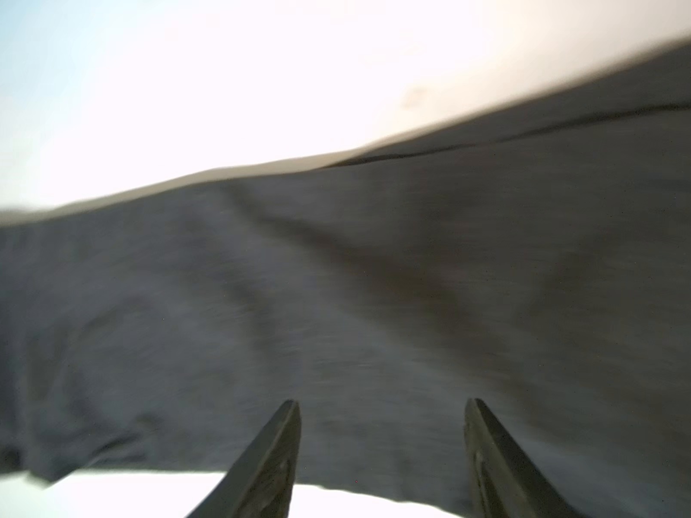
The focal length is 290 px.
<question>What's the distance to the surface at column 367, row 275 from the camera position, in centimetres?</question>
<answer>Around 15.9 cm</answer>
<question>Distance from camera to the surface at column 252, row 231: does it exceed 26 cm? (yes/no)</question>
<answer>No</answer>
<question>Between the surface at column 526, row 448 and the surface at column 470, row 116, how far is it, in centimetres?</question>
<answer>Around 16.4 cm</answer>
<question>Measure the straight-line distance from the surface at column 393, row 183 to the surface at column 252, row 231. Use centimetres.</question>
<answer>Around 8.5 cm</answer>
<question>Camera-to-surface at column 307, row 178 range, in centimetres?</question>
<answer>Around 16.5 cm</answer>
